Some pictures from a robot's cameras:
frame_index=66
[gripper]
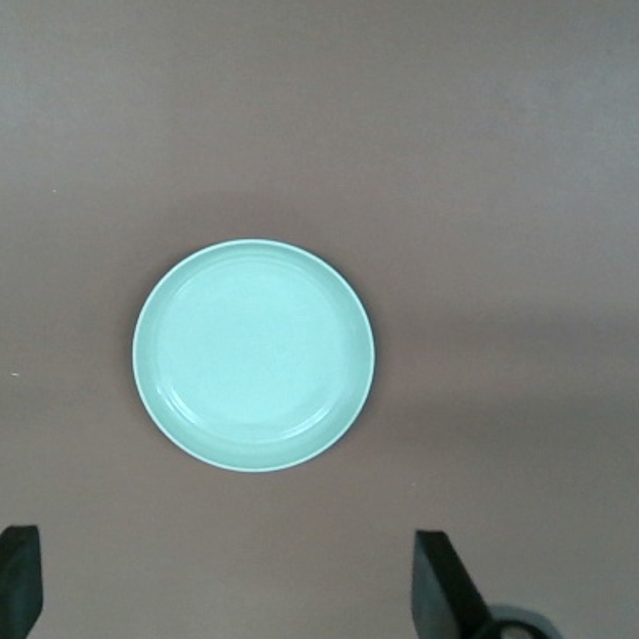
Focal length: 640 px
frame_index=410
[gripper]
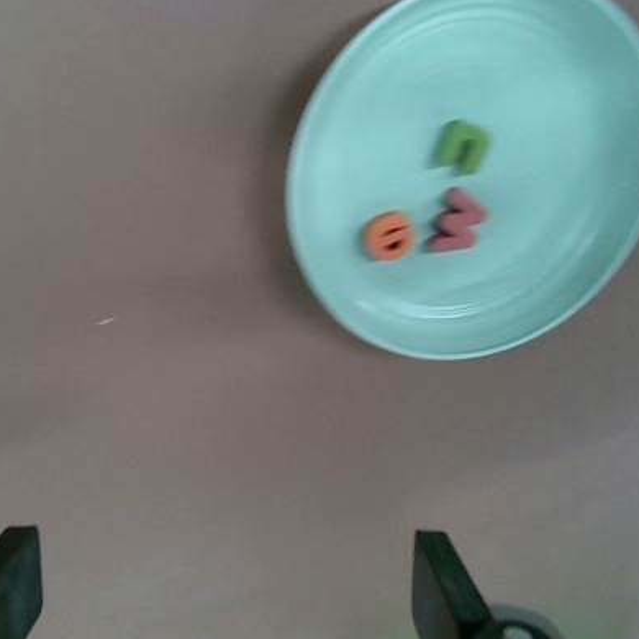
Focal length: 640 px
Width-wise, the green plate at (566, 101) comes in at 20 cm.
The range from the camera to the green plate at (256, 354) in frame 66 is 54 cm.
